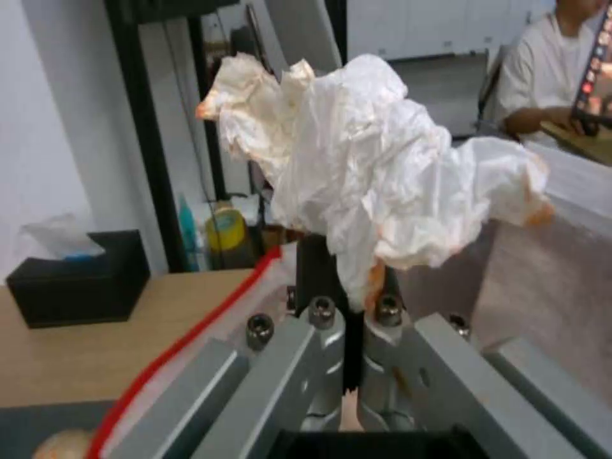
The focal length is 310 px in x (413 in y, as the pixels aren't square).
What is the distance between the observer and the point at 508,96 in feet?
5.308

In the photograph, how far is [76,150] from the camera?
0.631 meters

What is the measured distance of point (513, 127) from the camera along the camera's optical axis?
5.088ft

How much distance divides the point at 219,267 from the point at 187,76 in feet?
1.853

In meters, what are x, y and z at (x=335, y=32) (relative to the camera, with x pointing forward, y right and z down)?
(1.669, 0.146, -0.797)

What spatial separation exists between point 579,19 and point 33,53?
2.198 metres

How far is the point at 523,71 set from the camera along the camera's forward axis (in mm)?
1591

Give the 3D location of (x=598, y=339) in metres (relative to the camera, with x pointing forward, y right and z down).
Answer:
(0.248, 0.235, 0.067)

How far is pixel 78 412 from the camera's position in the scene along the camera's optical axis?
0.486 meters

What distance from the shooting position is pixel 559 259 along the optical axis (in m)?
0.255

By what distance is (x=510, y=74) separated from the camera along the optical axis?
1624 mm

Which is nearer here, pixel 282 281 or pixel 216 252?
pixel 282 281

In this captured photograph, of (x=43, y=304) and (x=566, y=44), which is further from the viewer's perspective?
(x=566, y=44)

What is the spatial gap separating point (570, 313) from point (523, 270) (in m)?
0.042

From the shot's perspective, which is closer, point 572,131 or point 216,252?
point 216,252

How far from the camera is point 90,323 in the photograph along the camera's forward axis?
0.622 m

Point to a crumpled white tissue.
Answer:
(377, 178)

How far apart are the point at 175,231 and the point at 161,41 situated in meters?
0.468
